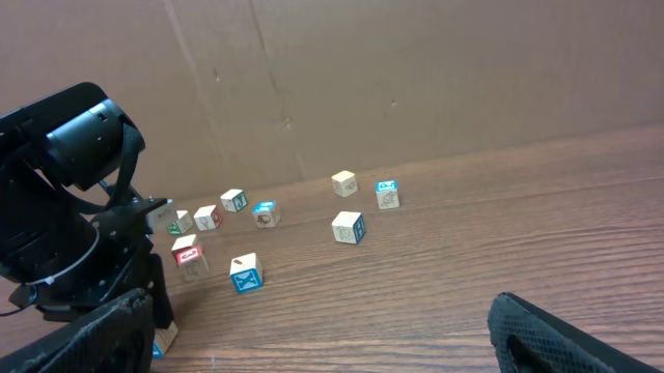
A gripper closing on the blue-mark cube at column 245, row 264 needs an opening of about 37 mm.
